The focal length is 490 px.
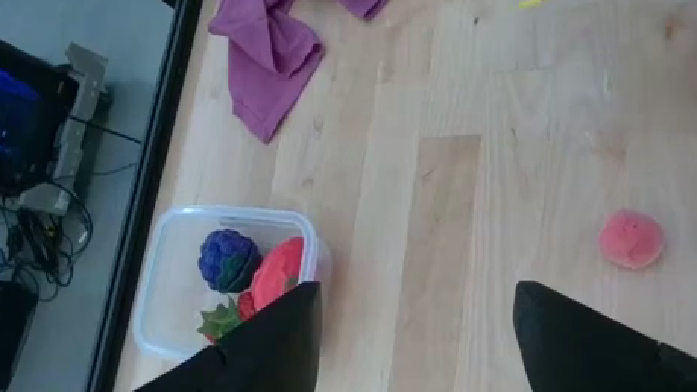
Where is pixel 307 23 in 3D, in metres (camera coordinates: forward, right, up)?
(0.474, -0.038, 0.162)

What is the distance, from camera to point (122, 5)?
2557 mm

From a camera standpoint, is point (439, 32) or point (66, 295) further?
point (66, 295)

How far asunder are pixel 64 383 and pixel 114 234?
2.072 feet

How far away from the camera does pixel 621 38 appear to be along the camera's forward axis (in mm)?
309

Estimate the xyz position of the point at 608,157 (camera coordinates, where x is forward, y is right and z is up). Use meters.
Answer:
(0.293, 0.159, 0.024)

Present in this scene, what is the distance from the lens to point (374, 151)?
39.2cm

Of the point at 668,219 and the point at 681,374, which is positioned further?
the point at 668,219

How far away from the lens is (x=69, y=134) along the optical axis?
7.234 feet

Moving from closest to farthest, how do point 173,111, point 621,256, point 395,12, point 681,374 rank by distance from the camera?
point 681,374, point 621,256, point 395,12, point 173,111

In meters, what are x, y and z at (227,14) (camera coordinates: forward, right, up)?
(0.491, -0.116, 0.175)

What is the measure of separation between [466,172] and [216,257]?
20.1cm

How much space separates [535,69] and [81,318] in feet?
7.210

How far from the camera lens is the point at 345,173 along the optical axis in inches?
15.82

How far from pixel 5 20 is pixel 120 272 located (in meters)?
3.517

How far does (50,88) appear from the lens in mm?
2178

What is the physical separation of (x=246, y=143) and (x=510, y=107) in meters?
0.251

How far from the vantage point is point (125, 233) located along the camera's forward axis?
20.43 inches

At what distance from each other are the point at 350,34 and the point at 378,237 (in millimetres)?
190

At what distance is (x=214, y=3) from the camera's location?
56.3 cm

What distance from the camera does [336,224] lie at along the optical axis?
39.3cm

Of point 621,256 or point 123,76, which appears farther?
point 123,76

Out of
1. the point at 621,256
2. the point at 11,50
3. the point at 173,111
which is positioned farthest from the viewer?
the point at 11,50
